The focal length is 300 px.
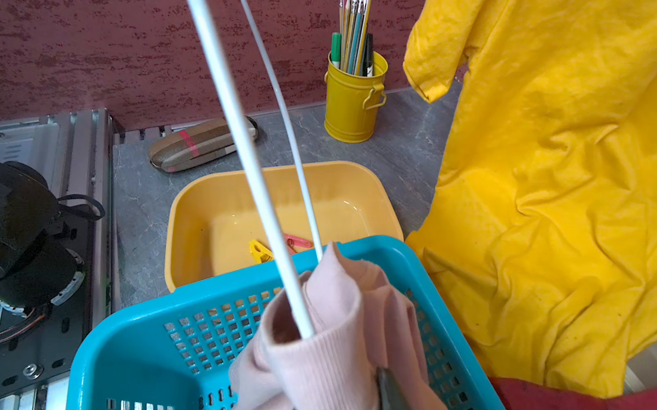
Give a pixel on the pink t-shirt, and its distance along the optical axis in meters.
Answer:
(323,373), 0.065 meters

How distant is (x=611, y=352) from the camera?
0.26 metres

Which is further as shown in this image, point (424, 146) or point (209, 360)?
point (424, 146)

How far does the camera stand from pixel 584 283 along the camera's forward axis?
1.005 feet

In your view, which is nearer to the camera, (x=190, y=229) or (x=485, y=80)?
(x=485, y=80)

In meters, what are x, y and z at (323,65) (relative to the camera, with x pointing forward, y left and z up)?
(0.630, 0.007, 0.268)

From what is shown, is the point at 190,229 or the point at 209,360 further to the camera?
the point at 190,229

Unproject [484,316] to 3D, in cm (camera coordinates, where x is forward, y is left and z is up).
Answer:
(32.7, -18.1, -12.1)

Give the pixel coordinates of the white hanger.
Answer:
(245, 145)

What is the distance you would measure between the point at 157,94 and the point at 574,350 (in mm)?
683

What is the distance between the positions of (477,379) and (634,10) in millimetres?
312

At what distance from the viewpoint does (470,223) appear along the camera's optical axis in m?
0.39

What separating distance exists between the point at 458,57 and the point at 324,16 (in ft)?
1.13

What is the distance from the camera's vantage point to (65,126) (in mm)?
503

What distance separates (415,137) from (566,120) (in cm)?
26.6

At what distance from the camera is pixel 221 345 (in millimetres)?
269

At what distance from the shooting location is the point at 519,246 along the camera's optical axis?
0.34 meters

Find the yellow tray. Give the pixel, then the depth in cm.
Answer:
(223,191), 38.2 cm

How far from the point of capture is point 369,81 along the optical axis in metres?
0.45

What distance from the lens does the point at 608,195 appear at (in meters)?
0.31
